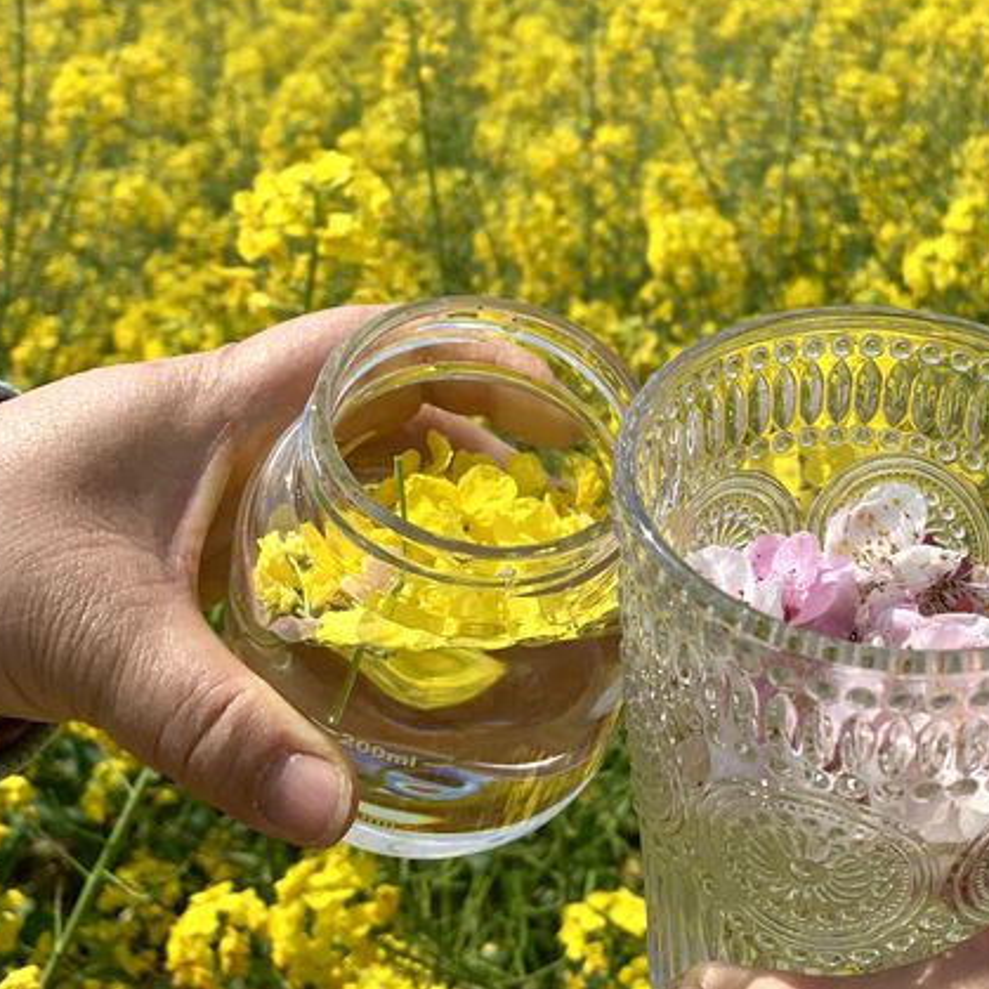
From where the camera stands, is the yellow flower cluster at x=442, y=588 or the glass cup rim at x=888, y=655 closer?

The glass cup rim.

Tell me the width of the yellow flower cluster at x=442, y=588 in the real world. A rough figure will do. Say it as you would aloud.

Six centimetres.

